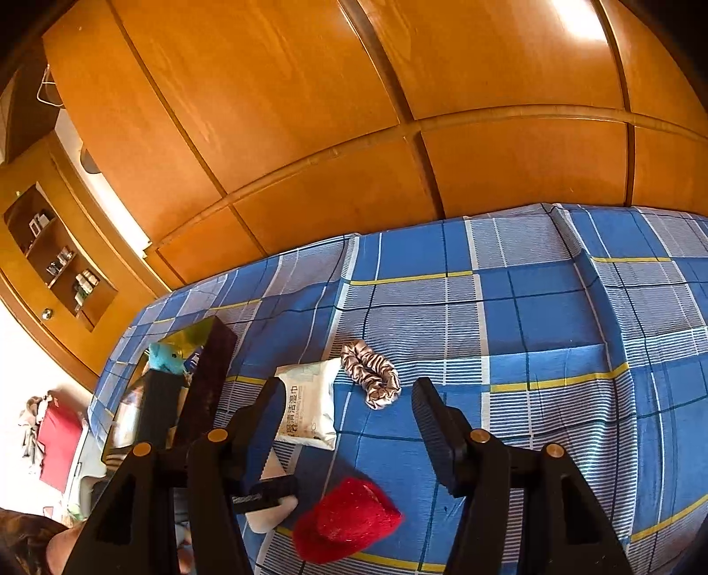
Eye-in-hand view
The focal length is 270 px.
need distance pixel [491, 355] to pixel [302, 127]
I need it in m. 0.406 metres
Give me the depth of pixel [135, 302]. I need it in m. 1.563 metres
What's the distance to pixel [126, 250] from the camera position (m)? 1.488 metres
